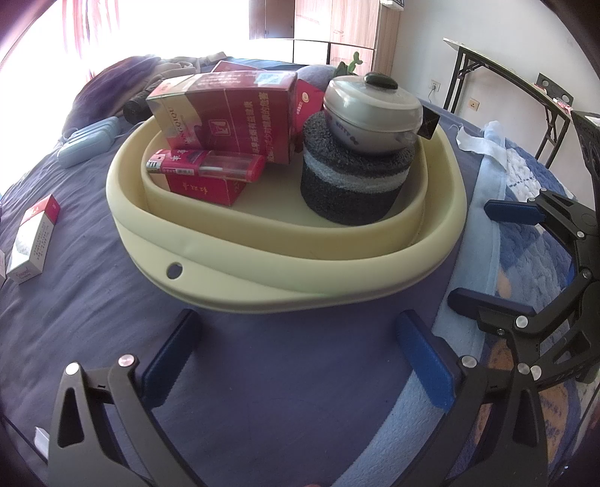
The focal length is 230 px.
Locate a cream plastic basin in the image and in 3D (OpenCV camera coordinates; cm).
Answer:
[285, 277], at (-0.5, 1.1, 8.7)

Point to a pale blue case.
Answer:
[88,141]

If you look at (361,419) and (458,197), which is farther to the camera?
(458,197)

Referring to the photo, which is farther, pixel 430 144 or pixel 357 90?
pixel 430 144

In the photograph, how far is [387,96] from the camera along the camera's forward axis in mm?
85

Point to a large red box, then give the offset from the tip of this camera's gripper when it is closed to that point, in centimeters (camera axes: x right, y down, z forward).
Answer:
(228,116), offset (-3.8, -10.6, -2.2)

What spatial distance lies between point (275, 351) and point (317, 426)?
0.142ft

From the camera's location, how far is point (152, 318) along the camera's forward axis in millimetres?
109

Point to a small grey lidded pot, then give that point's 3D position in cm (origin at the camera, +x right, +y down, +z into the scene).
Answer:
(375,109), at (3.4, -6.0, 8.4)

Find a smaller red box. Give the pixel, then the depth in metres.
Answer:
(206, 187), 0.139 metres

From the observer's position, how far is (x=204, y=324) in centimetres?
11.1

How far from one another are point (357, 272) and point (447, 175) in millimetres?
108

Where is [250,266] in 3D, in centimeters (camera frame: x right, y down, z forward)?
(-1.9, 0.8, 8.8)

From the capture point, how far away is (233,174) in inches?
4.96

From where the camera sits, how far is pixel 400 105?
0.277 ft

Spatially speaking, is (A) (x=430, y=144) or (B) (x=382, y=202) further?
(A) (x=430, y=144)

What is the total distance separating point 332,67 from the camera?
0.150m

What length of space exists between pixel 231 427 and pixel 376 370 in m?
0.076

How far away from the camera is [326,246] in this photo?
106 mm

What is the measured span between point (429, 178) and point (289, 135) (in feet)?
0.341

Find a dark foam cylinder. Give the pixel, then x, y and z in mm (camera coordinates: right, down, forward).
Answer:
(352, 187), at (29, -32, 120)

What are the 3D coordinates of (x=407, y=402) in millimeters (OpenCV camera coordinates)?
(54, 77, 86)

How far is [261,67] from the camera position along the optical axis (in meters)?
0.347
